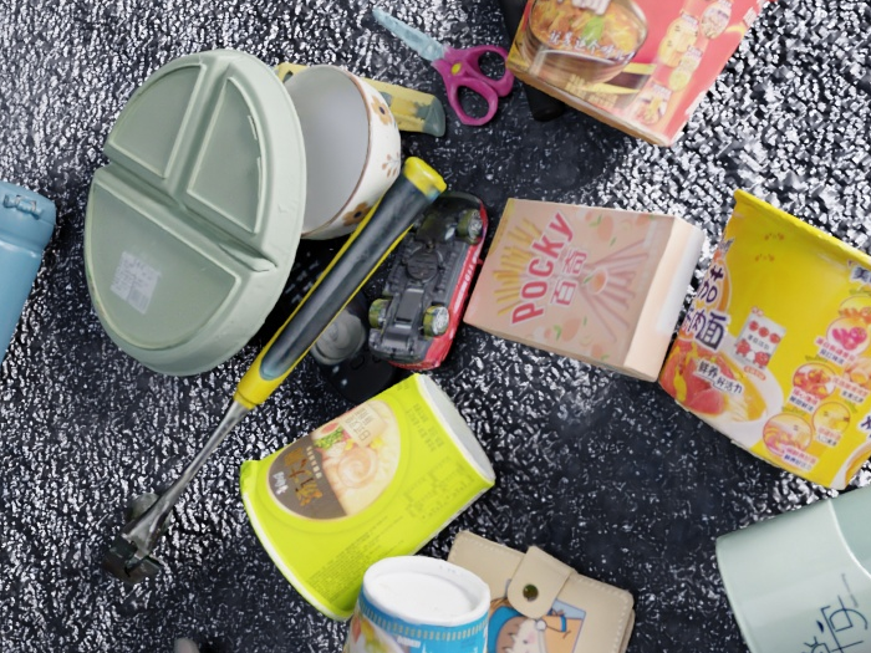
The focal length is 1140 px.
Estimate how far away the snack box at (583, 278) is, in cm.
65.1
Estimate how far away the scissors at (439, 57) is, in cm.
77.2
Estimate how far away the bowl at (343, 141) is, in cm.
75.0
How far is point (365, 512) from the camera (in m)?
0.623
